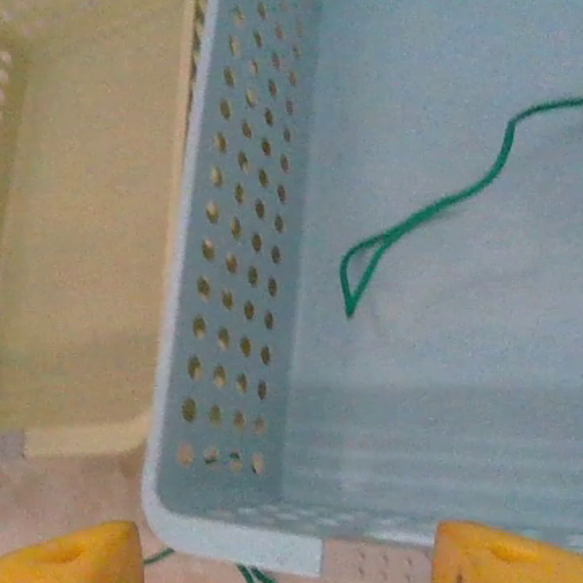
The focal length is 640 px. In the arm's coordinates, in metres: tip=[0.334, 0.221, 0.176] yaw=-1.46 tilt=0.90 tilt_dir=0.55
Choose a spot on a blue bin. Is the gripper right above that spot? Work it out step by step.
Blue bin: at (235, 525)
Going straight down, the gripper lands at: (500, 541)
Error right in the image ≈ -0.060 m
Error up in the image ≈ 0.006 m
Image right, in the arm's axes = (cos(yaw), sin(yaw)) = (cos(-1.46), sin(-1.46)) = (0.111, -0.994)
Image up, in the arm's axes = (-sin(yaw), cos(yaw)) = (0.994, 0.111)
Move = error right · image right + error up · image up = -0.060 · (0.111, -0.994) + 0.006 · (0.994, 0.111) = (-0.001, 0.060) m
New position = tip + move = (0.334, 0.221) + (-0.001, 0.060) = (0.333, 0.281) m
Length of the move = √((-0.001)² + 0.060²) = 0.060 m
Lined up (within 0.02 m)? 0.060 ≥ 0.02, so no
